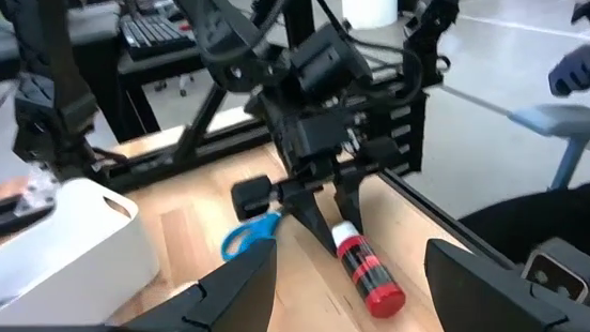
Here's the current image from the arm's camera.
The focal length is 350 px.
How much must you move, and which ways, to put your fingers on the red paint bottle at pixel (384, 296)?
=> For the jaws to reach the red paint bottle at pixel (384, 296), they need to travel 4.0 centimetres right, 12.1 centimetres down and 14.1 centimetres forward.
Distance from the jaw tips to the scissors at pixel (258, 229) along the approach axis?
=> The approach-axis offset between the TCP and the scissors at pixel (258, 229) is 26.2 centimetres.
Relative to the gripper, how far over to the left or right is the scissors at pixel (258, 229)?
=> The lateral shift required before the jaws line up with the scissors at pixel (258, 229) is 8.4 centimetres left.
